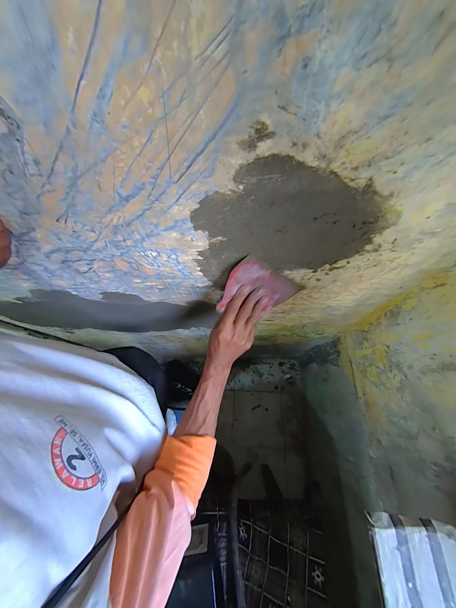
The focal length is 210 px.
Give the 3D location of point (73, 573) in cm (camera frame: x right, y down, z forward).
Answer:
(-12.4, 21.6, 16.7)

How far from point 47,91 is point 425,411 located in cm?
72.5

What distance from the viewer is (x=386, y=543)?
11.50 inches

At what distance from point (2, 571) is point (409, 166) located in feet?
1.506

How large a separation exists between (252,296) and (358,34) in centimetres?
32.4

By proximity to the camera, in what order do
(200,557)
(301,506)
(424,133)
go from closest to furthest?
(424,133) < (200,557) < (301,506)

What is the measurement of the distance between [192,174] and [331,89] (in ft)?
0.445

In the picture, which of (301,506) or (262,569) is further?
(301,506)

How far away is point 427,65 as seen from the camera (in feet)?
0.485

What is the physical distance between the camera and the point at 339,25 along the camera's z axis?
0.430 ft

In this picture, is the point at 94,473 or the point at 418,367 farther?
the point at 418,367

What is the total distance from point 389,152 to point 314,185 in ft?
0.225

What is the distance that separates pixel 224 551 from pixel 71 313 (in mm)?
741

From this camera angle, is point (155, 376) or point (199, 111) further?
point (155, 376)

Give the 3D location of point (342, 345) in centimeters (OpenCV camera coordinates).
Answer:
(43.5, 15.6, 78.8)

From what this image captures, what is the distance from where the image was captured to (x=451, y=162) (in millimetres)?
208

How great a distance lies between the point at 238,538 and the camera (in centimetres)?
50.0

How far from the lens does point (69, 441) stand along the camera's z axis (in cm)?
21.3

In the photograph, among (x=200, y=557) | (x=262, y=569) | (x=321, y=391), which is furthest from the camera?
(x=321, y=391)

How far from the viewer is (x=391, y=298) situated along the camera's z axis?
494mm

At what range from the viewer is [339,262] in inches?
14.47

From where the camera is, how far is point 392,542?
292 mm

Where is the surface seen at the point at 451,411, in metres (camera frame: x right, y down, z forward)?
(0.405, 0.195, 0.377)
